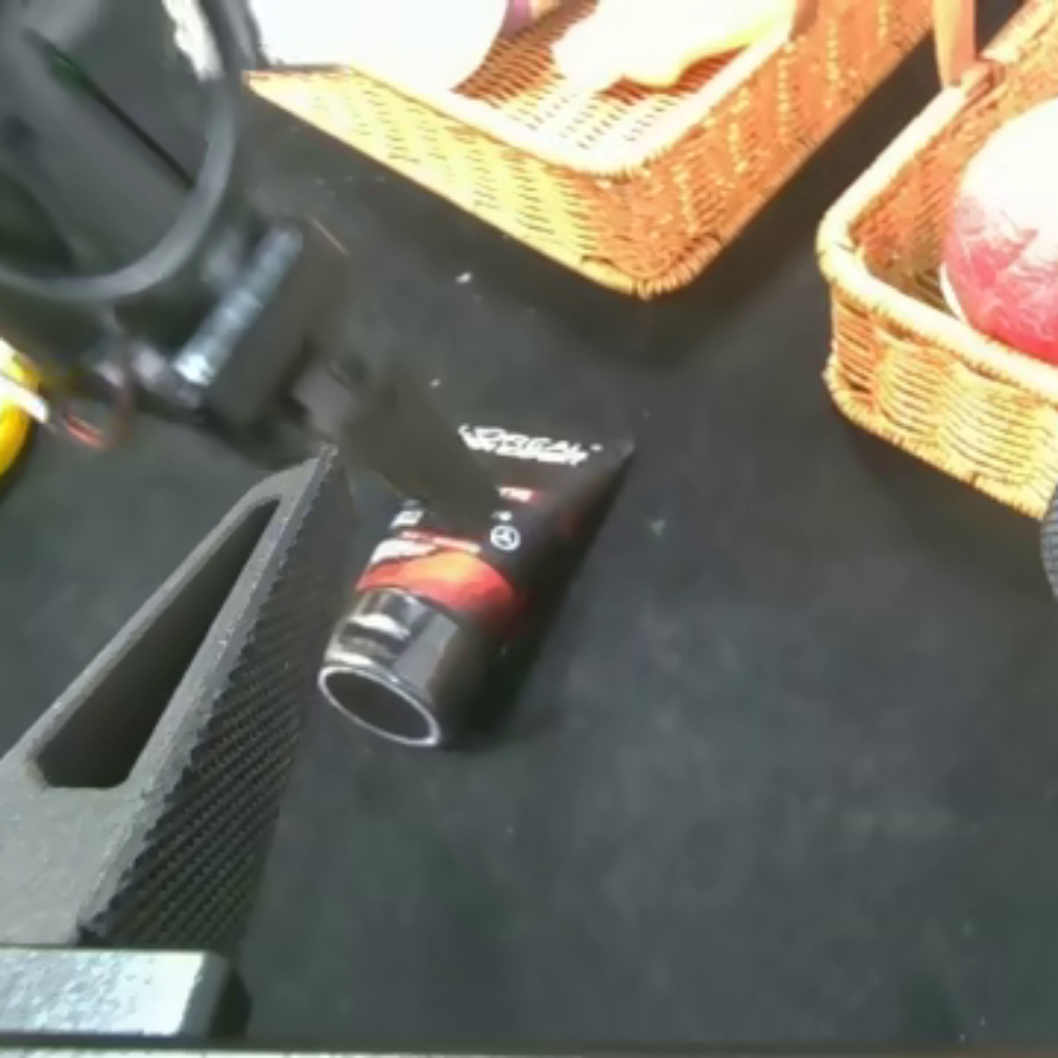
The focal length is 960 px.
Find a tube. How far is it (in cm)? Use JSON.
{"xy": [451, 589], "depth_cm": 29.3}
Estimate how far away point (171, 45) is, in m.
0.23
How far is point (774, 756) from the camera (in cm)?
28.6
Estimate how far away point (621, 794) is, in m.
0.29
